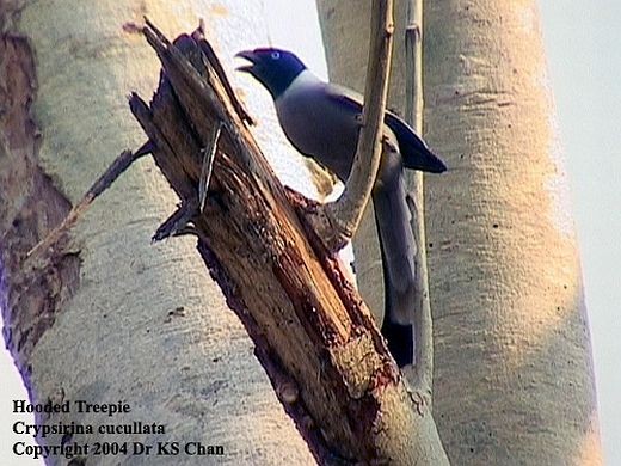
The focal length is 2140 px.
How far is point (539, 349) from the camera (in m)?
1.48
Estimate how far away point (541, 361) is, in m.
1.48
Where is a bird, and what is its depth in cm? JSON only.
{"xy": [336, 151], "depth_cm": 145.7}
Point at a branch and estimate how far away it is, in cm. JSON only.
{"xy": [277, 269], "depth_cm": 119.5}
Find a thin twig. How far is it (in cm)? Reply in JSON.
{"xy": [91, 197], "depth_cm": 121.6}
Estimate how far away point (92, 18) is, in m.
1.49
